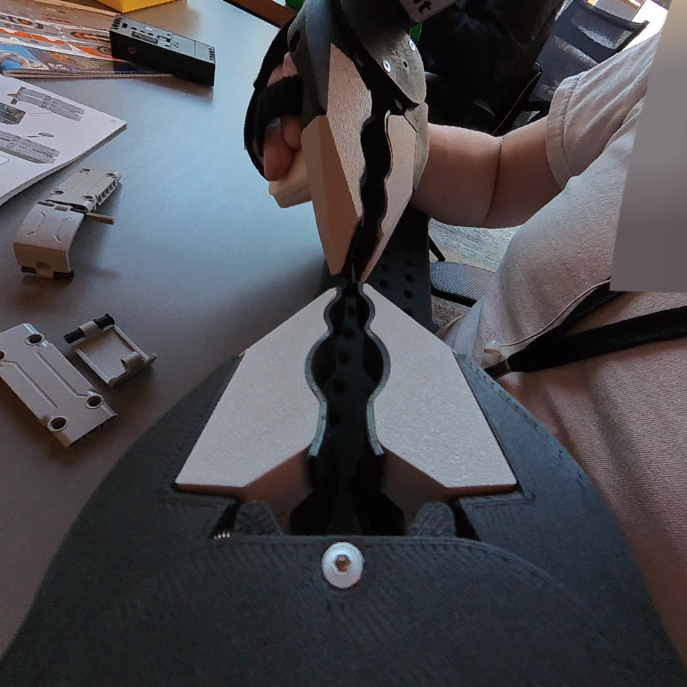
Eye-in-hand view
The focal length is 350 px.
Is the open instruction booklet near 2,137 nearer than 43 cm to the camera or not?
Options: No | Yes
-> Yes
From the camera, how far is the larger grey assembly near 56,228?
Options: 20.7 cm | 82.1 cm | 41.3 cm | 10.4 cm
-> 20.7 cm
what is distance of the grey table near 188,219 to the camera
Options: 53.7 cm | 28.3 cm
-> 28.3 cm
How far does the camera sit from pixel 167,333?
Options: 22.3 cm | 3.0 cm | 11.5 cm | 5.9 cm
-> 22.3 cm
